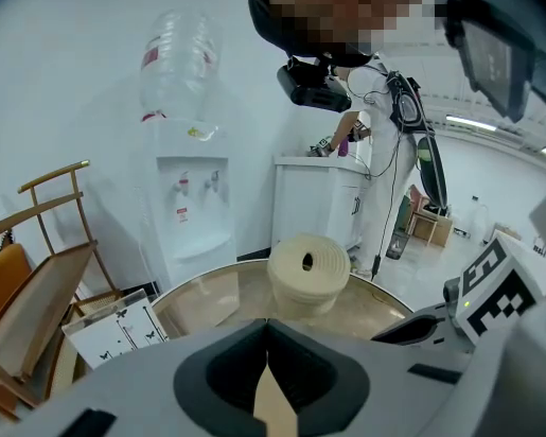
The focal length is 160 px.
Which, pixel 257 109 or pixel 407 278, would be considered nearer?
pixel 257 109

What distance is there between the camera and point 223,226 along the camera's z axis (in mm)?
587

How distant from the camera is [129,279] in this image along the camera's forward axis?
68.3 cm

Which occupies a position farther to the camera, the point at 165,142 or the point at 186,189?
the point at 186,189

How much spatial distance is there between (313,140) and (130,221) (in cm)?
143.5

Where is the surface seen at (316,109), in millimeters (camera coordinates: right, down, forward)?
(380, -951, 1266)

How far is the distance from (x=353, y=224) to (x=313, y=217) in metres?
0.385

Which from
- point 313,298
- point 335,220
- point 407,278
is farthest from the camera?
point 407,278

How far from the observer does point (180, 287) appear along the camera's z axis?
317mm

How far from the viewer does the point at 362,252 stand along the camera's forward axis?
3.602 feet

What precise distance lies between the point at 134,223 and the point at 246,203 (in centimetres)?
68.1

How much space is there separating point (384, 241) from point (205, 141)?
1.221m

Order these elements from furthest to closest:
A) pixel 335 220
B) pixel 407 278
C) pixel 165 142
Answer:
pixel 407 278
pixel 335 220
pixel 165 142

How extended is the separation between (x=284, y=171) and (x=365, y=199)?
595mm

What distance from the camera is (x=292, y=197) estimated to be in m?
1.077

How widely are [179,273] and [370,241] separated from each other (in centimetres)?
115.7

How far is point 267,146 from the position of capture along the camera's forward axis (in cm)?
106.5

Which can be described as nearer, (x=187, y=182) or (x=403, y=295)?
(x=187, y=182)

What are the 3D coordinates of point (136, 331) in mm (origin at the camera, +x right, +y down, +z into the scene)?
(-134, 107, 102)

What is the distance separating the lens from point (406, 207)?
2.230 m

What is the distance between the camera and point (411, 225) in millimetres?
2175

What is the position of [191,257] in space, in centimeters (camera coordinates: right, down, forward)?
(-26.2, 12.1, 46.6)

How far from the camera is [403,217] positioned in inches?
89.14
